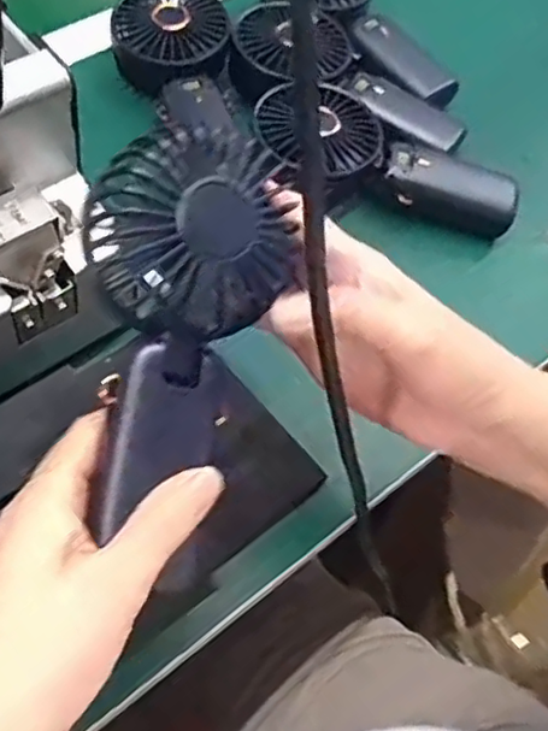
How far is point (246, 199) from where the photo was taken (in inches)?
11.58

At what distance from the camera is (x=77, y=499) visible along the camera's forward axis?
0.881 ft

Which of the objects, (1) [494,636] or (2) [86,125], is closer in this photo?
(2) [86,125]

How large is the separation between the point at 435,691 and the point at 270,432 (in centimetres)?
25.1

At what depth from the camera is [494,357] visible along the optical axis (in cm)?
33.5

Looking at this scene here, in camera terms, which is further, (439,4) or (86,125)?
(439,4)

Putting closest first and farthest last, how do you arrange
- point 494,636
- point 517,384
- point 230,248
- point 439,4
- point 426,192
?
point 230,248 < point 517,384 < point 426,192 < point 494,636 < point 439,4

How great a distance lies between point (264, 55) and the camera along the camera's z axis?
55.4 cm

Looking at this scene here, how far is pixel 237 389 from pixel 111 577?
17.9cm

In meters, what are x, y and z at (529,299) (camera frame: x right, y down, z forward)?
(0.334, -0.088, 1.055)

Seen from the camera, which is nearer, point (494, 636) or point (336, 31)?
point (336, 31)

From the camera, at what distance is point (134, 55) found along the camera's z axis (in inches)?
20.78

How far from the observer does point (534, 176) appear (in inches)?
39.25

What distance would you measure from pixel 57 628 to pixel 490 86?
2.967 feet

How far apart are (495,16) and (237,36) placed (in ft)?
1.60

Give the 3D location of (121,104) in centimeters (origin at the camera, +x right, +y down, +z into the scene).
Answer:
(-11.4, -19.2, 54.2)

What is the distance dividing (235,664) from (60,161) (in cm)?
39.8

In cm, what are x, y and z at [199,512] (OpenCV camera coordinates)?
(-2.8, 5.5, 27.7)

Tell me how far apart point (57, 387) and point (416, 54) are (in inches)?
15.27

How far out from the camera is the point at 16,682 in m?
0.23

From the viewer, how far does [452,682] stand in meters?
0.55

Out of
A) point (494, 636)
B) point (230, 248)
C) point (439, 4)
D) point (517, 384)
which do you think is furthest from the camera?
point (439, 4)

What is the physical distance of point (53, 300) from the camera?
37.9 centimetres
